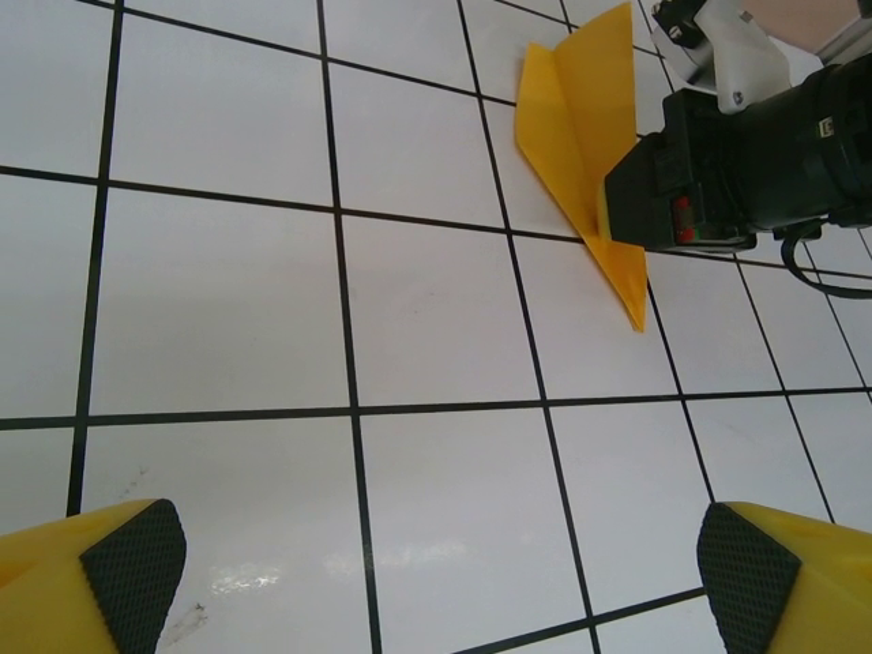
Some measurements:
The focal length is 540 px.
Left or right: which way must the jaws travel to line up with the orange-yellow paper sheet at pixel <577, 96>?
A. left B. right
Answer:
B
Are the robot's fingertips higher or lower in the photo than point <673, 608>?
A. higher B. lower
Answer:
A
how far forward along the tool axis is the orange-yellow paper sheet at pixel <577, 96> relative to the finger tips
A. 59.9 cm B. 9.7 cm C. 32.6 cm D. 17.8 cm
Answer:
C
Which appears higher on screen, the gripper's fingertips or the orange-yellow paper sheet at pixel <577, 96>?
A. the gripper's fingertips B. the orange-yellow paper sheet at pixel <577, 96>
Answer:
B
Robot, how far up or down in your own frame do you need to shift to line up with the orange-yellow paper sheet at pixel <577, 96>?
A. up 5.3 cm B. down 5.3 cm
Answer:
A
